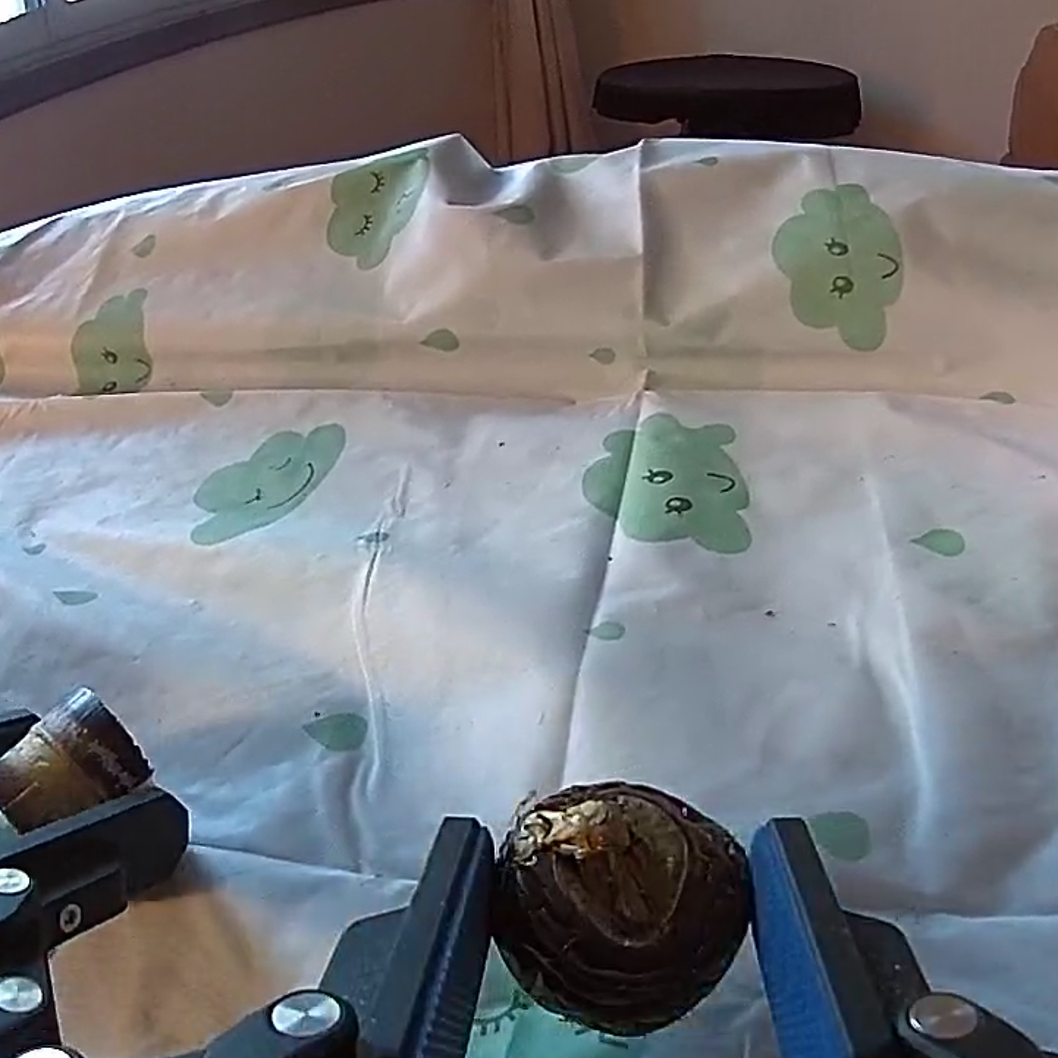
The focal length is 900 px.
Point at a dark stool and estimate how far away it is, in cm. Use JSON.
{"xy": [731, 97], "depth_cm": 163.3}
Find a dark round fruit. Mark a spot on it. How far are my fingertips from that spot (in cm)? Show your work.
Where the fingertips would meet: at (622, 857), depth ≈ 12.9 cm
Dark round fruit: at (617, 898), depth ≈ 10.8 cm
Forward = object depth − fingertip depth = 10.8 − 12.9 = -2.1 cm
Right of the fingertips ≈ -0.1 cm
Down from the fingertips ≈ 0.0 cm
Straight-line distance = √(forward² + right² + down²) = √((-2.1)² + (-0.1)² + 0.0²) = 2.1 cm
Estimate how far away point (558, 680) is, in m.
0.186
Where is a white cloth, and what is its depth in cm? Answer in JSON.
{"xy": [917, 627], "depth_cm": 19.6}
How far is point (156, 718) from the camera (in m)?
0.187
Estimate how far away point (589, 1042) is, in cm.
12.8
